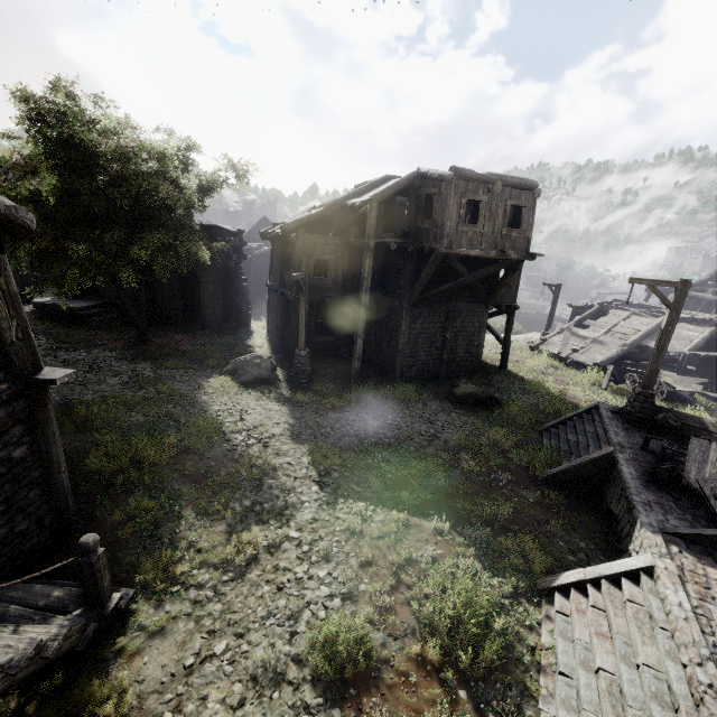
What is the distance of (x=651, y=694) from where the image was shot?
4.86 metres

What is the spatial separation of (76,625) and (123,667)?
3.55 ft

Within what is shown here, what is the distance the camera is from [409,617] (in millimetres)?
6766

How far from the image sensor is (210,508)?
891cm

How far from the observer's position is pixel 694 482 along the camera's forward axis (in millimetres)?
8531

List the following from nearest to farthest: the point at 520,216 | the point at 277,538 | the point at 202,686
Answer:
1. the point at 202,686
2. the point at 277,538
3. the point at 520,216

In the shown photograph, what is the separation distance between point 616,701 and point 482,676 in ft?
6.12

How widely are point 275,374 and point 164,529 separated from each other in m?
8.80

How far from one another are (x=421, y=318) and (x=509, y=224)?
6.77m

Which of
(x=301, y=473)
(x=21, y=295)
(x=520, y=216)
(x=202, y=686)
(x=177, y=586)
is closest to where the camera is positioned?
(x=202, y=686)

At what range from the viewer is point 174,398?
1344cm

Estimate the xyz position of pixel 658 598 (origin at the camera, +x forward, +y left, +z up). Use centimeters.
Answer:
(599, -501, -402)

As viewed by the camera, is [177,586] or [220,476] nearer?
[177,586]

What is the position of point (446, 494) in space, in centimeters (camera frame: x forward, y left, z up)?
(1022, -251, -388)

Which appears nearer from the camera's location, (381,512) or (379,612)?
(379,612)

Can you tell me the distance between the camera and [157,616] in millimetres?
6426

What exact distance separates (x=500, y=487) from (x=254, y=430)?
7.96 m

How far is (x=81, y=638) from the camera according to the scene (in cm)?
541

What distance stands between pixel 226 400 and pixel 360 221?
959cm

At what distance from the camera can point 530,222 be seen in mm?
15977

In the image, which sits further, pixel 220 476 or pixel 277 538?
pixel 220 476

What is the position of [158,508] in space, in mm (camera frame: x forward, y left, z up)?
(8508, 4746, -3549)

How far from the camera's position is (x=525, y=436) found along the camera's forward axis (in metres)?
13.8
